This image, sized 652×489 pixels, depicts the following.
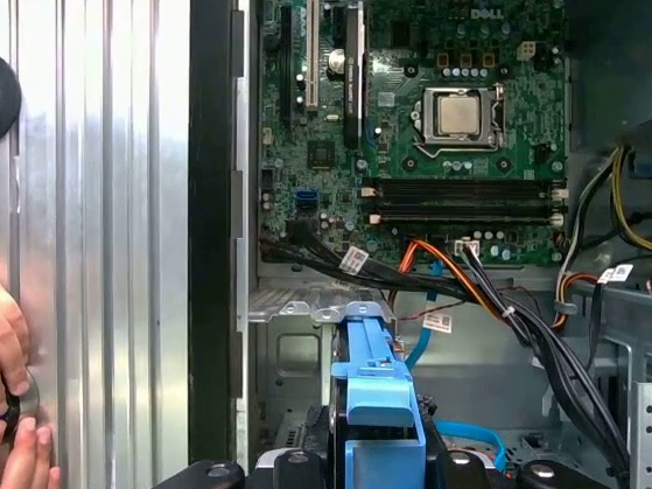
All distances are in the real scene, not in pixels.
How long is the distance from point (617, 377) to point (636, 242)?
0.117 meters

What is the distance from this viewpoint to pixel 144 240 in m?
0.394

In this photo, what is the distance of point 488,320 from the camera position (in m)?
0.384

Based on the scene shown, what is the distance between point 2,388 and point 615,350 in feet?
1.599

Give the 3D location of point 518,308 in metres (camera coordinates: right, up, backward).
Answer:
(0.132, -0.044, -0.313)

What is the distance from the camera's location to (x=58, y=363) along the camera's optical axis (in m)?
0.399

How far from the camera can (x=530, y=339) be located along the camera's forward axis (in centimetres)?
30.3

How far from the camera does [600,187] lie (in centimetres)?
36.3

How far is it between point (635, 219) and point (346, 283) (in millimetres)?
248

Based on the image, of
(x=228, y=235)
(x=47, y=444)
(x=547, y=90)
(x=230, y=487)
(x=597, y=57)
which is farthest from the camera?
(x=47, y=444)

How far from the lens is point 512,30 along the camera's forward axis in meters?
0.361

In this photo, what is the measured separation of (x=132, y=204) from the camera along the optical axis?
1.291 feet

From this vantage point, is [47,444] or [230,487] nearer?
[230,487]

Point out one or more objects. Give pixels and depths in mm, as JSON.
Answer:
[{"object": "bay floor", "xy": [310, 364], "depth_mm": 386}, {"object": "blue carrier", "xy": [379, 399], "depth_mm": 122}]

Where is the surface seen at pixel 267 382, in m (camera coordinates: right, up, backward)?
(-0.048, -0.114, -0.384)

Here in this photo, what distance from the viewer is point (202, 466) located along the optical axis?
0.354 feet

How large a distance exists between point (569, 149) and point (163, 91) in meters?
0.341

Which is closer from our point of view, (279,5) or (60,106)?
(279,5)
